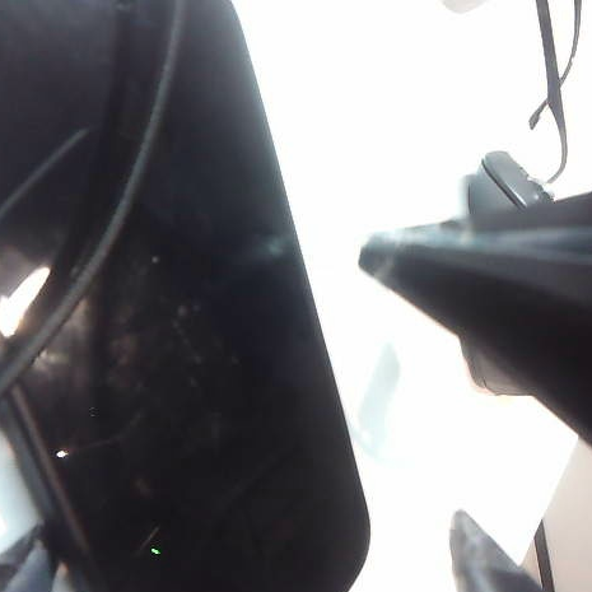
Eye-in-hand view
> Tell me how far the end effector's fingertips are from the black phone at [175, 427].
The fingertips are 1.4 inches from the black phone at [175, 427].
